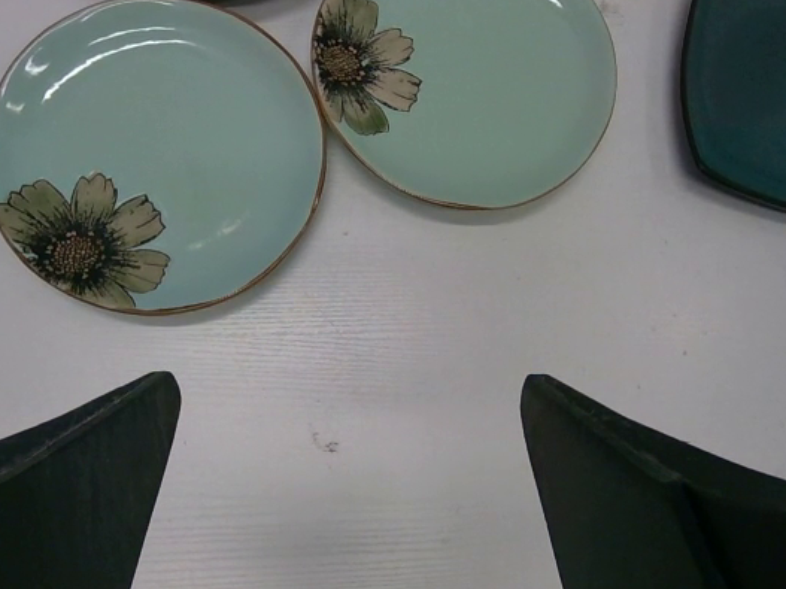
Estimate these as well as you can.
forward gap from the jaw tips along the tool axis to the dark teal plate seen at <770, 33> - 32.3 cm.
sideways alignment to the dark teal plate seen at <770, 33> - Right by 27.8 cm.
